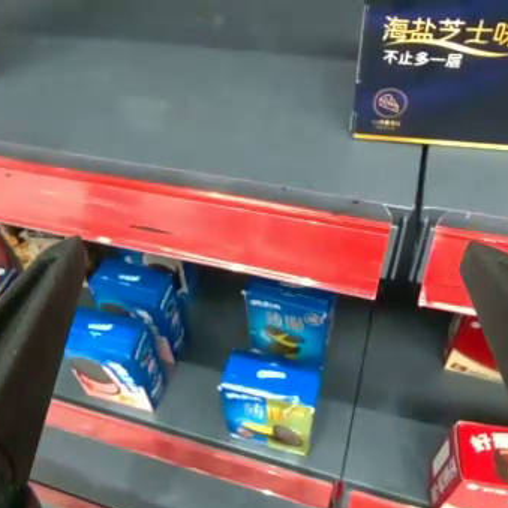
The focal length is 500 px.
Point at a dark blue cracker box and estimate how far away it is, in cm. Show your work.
Pixel: (268, 388)
Endpoints: (220, 390), (314, 413)
Size in pixels = √((314 - 220)² + (413 - 390)²) = 97 px
Actual size ≈ 9.6 cm
Depth = focal length · actual size / size in pixels = 500 · 9.6 / 97 = 49.5 cm
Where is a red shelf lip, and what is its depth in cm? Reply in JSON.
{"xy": [249, 472], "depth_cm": 58.4}
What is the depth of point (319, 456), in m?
0.565
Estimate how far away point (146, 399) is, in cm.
57.8
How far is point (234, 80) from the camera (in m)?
0.331
